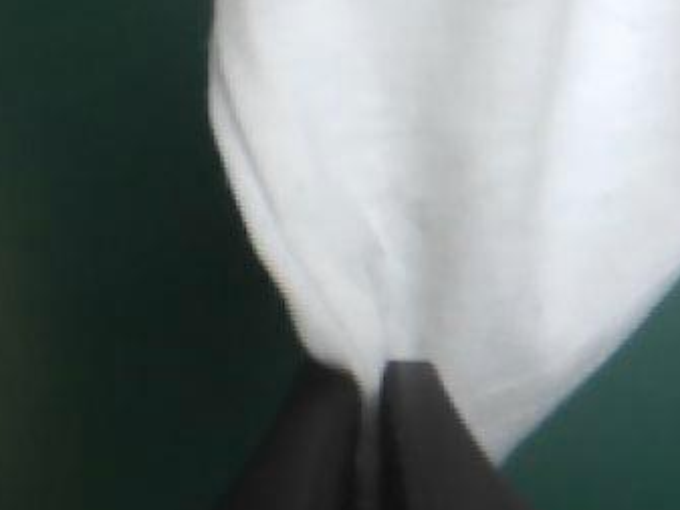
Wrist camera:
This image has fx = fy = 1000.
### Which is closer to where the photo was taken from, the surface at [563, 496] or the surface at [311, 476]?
surface at [311, 476]

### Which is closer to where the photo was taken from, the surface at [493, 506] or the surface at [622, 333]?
surface at [493, 506]

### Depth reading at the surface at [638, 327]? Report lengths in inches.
7.5

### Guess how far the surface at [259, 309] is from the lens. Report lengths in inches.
7.4

